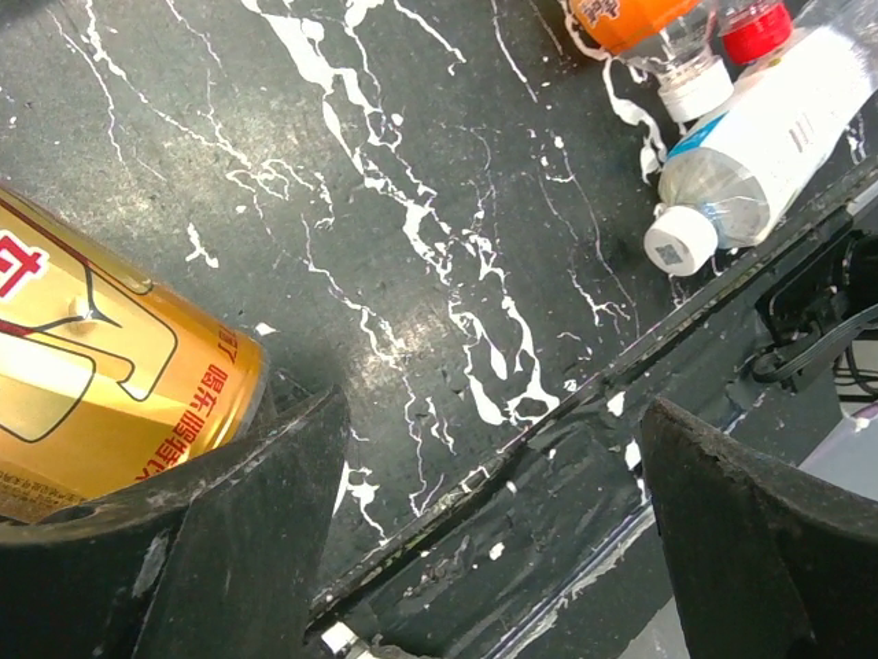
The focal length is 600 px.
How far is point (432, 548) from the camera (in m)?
0.252
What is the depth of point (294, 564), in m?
0.113
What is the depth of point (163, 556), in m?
0.071
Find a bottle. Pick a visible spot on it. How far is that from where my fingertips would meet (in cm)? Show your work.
Where the fingertips would meet: at (491, 410), depth ≈ 14.9 cm
Bottle: at (751, 154), depth ≈ 26.7 cm
Ahead = object depth - fingertip depth = 26.7 - 14.9 = 11.8 cm
Right of the fingertips ≈ 11.6 cm
Down from the fingertips ≈ -10.1 cm
Total distance = sqrt(ahead^2 + right^2 + down^2) = sqrt(11.8^2 + 11.6^2 + (-10.1)^2) = 19.4 cm
